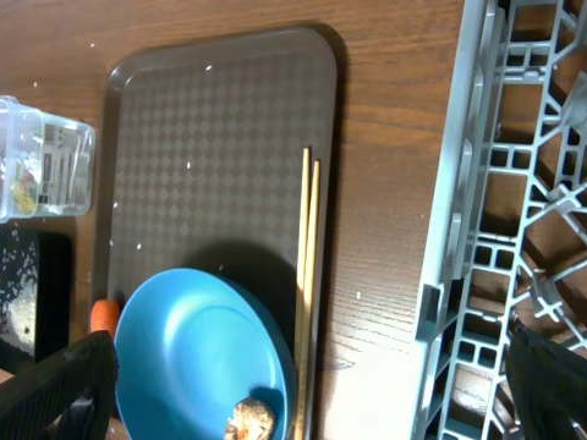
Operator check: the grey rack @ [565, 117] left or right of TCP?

That's right.

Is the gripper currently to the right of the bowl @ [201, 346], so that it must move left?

yes

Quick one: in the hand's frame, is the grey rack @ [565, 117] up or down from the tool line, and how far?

The grey rack @ [565, 117] is 3.0 centimeters up.

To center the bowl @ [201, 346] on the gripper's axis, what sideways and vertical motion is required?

You'd move 11.6 centimeters left and 21.0 centimeters down.

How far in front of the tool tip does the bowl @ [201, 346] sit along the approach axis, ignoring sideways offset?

Approx. 23.4 centimeters.

